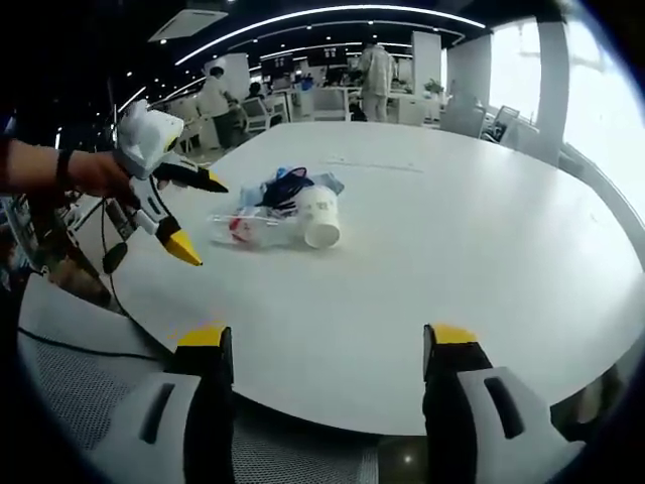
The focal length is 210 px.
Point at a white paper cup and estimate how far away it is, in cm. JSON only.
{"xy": [316, 202], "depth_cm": 32.2}
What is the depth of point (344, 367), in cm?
19.3
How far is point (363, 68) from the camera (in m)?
1.901
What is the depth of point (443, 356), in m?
0.073
